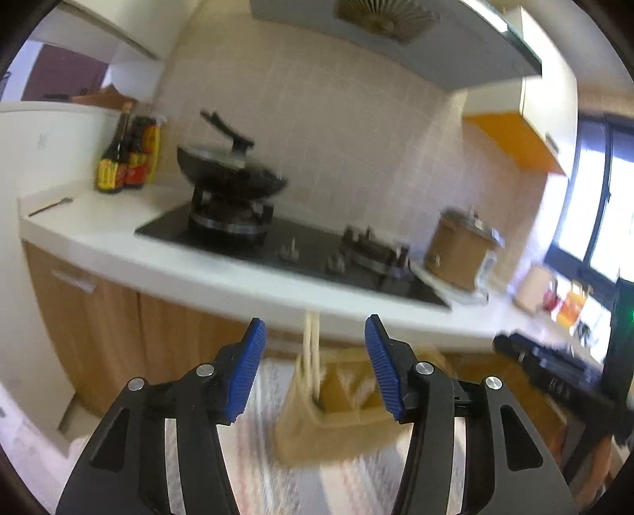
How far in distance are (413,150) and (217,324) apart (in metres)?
0.929

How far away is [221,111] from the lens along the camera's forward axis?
0.715 metres

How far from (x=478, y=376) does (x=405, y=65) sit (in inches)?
46.62

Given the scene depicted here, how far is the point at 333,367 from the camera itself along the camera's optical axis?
0.767 feet

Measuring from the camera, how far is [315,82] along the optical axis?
71.9 centimetres

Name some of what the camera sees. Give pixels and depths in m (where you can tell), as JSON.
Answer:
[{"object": "yellow basket", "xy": [337, 420], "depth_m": 0.161}, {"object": "hood", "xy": [396, 35]}]

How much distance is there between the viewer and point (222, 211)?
1.830 feet

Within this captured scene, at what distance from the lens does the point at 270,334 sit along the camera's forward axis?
0.395 metres

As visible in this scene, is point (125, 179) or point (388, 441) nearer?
point (388, 441)

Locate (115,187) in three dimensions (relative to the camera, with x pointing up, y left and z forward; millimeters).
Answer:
(219, 586, 504)

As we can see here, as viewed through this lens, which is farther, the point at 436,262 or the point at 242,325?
the point at 436,262

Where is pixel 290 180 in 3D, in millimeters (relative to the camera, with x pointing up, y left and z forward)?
(300, 97, 858)

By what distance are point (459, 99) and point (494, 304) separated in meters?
0.899

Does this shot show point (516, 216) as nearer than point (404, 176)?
No

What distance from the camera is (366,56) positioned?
2.247 ft

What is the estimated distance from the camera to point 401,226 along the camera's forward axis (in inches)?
38.96

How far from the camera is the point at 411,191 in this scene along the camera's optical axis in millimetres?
934

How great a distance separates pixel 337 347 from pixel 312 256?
0.722 feet
